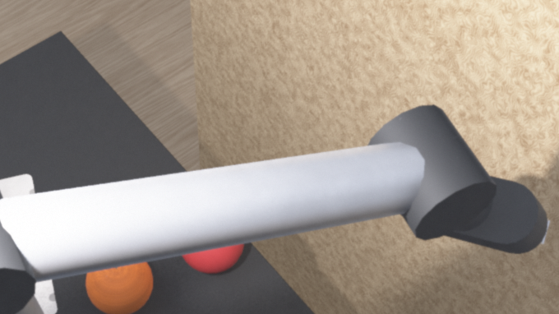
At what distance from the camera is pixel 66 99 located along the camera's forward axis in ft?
4.352

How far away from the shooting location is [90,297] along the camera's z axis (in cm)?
112.7

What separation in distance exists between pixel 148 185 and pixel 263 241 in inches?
51.55

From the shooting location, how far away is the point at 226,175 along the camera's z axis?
25.25 inches

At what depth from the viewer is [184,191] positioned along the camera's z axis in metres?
0.621

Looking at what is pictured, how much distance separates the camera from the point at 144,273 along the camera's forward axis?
1.122 m

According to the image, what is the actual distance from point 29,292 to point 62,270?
0.079ft

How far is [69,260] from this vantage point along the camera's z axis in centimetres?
58.3

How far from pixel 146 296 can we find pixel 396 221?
42.9 cm

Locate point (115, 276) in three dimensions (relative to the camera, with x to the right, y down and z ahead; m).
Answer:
(-0.187, 0.136, 1.105)

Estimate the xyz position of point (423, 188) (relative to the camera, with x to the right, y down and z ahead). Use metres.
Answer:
(0.104, 0.023, 0.703)

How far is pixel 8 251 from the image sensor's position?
551 mm

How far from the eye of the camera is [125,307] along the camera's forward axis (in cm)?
111.3

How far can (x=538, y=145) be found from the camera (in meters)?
1.036

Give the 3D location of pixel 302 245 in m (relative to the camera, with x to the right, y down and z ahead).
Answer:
(0.041, 0.160, 1.758)
